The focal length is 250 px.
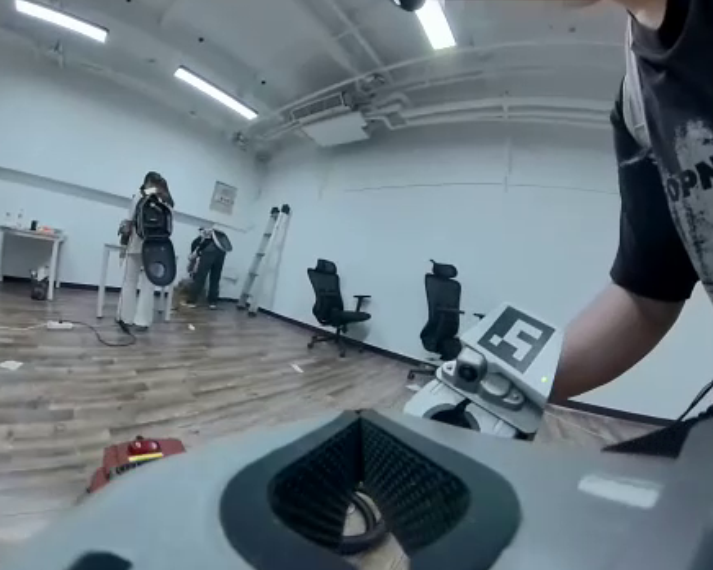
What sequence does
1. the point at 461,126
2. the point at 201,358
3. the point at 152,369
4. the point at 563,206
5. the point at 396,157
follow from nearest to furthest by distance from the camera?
1. the point at 152,369
2. the point at 201,358
3. the point at 563,206
4. the point at 461,126
5. the point at 396,157

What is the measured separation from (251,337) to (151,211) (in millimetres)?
1612

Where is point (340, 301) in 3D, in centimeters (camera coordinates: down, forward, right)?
(20.7, 310.4, -19.5)

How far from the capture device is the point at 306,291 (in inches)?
145.10

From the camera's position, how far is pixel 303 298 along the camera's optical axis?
12.165ft

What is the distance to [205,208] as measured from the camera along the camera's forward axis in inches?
154.31

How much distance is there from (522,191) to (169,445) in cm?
307.0

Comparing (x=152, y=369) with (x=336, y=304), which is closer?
(x=152, y=369)

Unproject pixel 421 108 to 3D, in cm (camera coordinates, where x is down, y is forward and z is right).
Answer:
(-190.1, 230.2, 69.4)

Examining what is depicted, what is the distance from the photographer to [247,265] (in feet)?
15.150

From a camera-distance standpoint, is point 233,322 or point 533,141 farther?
point 233,322

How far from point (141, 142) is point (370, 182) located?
3.604 meters

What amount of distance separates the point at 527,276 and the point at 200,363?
295.2 cm

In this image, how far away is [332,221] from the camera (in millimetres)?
3551

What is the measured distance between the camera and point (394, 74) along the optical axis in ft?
7.992

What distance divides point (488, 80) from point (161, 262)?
154.13 inches

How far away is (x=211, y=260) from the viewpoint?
349.9 cm

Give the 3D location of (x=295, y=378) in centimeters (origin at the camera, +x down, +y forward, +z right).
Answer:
(70.9, 176.9, -46.5)

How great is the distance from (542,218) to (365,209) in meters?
2.107

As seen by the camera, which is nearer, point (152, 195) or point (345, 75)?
point (152, 195)

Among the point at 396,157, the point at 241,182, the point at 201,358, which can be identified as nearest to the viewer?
the point at 201,358

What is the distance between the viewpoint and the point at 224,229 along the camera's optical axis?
4321 millimetres

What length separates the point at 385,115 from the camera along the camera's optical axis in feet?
8.595
